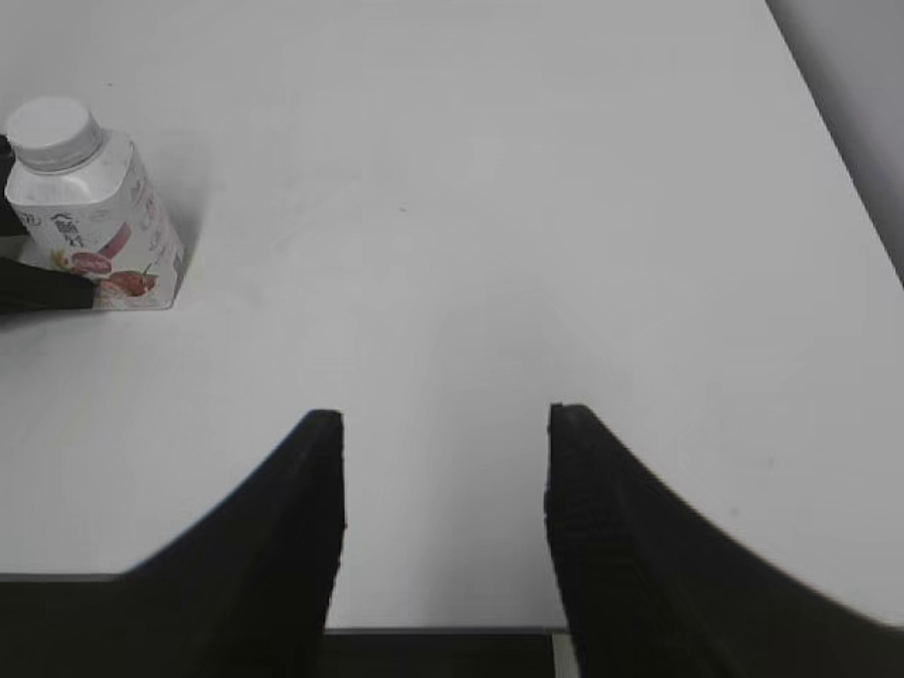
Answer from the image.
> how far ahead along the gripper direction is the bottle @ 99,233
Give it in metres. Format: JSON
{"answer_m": 0.248}
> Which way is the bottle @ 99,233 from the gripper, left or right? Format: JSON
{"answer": "left"}
